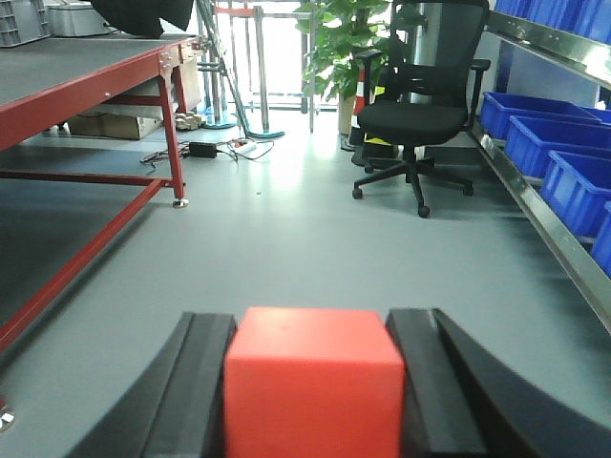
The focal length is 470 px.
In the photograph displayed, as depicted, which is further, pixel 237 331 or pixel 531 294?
pixel 531 294

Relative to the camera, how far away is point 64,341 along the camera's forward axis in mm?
1528

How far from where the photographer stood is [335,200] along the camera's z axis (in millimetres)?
2624

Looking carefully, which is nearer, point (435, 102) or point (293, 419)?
point (293, 419)

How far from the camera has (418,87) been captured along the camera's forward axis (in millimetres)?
2735

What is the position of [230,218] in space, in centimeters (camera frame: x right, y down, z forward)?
(-37.6, 3.0, 238.1)

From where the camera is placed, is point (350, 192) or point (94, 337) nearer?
point (94, 337)

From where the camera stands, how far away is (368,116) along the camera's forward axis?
2.471 meters

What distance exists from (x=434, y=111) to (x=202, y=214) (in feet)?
4.355

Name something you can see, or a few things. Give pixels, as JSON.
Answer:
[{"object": "red-framed counter", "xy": [87, 72]}]

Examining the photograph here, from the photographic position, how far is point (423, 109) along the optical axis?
8.410 feet

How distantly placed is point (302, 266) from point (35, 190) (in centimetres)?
165.0

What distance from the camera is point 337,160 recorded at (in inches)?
127.81

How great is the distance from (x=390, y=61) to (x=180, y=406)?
9.414 ft

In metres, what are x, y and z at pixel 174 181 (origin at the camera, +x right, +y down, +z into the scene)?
(-0.698, -0.167, 2.525)

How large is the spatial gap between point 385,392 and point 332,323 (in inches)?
0.65

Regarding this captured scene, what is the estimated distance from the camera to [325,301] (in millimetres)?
1747

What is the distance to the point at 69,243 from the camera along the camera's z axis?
6.925 ft
